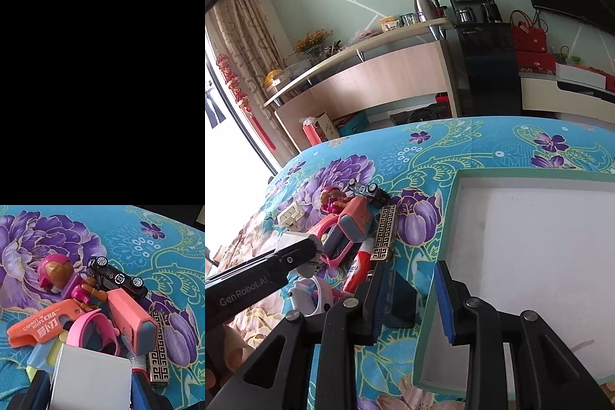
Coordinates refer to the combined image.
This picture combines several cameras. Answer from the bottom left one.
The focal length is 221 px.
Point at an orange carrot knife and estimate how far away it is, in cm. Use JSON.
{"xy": [44, 327], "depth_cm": 18.3}
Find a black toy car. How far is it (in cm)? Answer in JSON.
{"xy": [118, 281], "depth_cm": 22.4}
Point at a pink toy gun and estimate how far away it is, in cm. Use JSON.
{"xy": [132, 316], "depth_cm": 17.0}
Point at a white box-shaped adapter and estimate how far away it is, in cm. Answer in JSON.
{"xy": [88, 385], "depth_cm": 10.8}
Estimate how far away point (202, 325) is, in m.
0.245
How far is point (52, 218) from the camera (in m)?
0.315
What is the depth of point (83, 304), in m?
0.203
